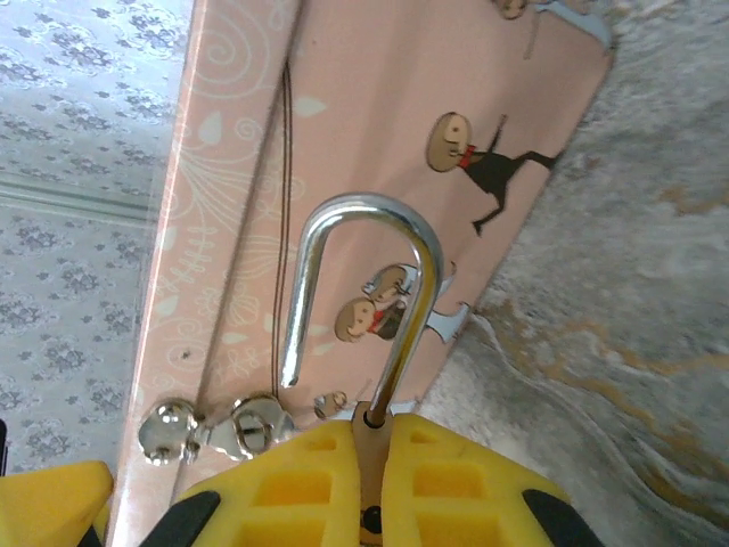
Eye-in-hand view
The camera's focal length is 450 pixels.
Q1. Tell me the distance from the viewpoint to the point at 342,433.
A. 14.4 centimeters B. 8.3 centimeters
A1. B

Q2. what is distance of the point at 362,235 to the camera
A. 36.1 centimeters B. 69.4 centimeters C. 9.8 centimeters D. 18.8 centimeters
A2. C

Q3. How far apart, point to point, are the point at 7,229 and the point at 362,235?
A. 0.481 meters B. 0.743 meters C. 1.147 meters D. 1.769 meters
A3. B

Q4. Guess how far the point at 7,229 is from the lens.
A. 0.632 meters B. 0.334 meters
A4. A

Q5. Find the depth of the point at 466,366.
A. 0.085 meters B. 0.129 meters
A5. B

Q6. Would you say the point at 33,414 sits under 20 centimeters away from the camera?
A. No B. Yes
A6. A

